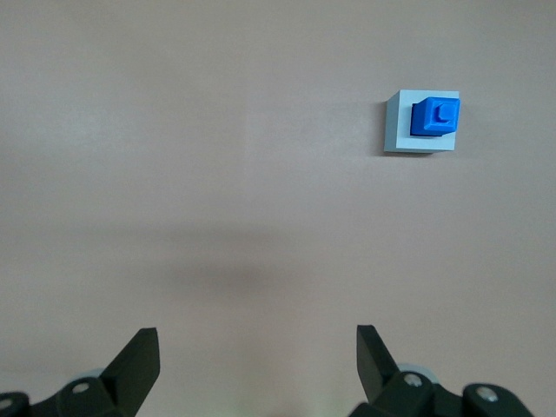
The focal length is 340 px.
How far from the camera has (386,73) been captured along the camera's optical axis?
0.593 m

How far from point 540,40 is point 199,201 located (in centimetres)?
66.8

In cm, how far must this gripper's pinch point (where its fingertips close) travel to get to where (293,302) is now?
50.6

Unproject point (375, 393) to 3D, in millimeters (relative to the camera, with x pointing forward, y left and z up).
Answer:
(111, -31, -62)

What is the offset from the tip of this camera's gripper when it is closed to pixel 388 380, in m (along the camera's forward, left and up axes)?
(-0.053, -0.043, 0.000)

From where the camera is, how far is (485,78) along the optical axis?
23.04 inches

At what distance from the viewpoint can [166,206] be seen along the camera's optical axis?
25.13 inches

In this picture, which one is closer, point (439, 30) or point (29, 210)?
point (439, 30)

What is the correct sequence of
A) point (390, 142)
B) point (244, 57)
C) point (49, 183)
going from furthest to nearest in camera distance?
point (49, 183) → point (244, 57) → point (390, 142)

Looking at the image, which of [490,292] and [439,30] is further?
[490,292]

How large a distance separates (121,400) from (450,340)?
0.675m

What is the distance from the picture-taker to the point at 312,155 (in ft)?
2.014

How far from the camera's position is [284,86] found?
0.604 metres

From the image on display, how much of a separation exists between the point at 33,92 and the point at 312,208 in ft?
1.878

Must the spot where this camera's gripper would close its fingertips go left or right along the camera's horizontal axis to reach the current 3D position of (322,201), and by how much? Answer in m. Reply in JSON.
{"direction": "right", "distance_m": 0.085}

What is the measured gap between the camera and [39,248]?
0.660m

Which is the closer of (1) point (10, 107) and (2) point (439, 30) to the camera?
(2) point (439, 30)

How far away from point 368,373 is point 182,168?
1.875ft

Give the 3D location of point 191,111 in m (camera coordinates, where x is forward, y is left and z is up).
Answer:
(0.618, 0.167, 0.180)

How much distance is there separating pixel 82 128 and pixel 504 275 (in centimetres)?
84.2

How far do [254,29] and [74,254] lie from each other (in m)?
0.554

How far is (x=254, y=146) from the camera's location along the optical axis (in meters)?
0.618

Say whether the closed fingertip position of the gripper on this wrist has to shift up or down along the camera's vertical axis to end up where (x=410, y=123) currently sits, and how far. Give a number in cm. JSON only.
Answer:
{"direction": "up", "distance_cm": 18.7}

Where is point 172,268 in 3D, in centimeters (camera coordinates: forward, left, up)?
(65.0, 21.3, -11.5)

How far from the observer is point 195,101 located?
2.020 ft

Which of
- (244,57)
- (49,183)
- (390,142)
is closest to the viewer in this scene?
(390,142)

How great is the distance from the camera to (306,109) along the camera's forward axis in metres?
0.606
